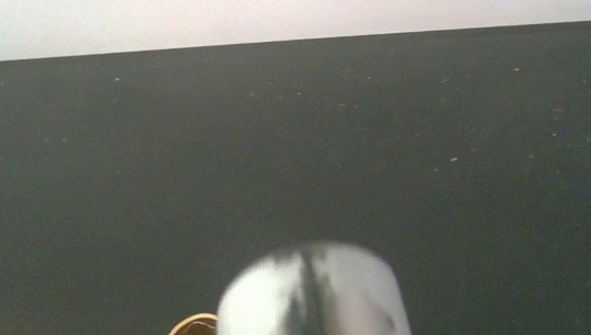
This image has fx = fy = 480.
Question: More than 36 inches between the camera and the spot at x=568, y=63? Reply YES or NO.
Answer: NO

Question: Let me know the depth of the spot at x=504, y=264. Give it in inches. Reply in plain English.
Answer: It's 13.0 inches away.

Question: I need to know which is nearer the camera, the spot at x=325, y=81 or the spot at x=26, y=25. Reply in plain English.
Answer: The spot at x=325, y=81, I think.

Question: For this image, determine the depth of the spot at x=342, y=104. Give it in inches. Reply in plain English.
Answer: It's 17.9 inches away.

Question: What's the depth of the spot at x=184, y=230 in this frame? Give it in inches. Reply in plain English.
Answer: Its depth is about 15.1 inches.

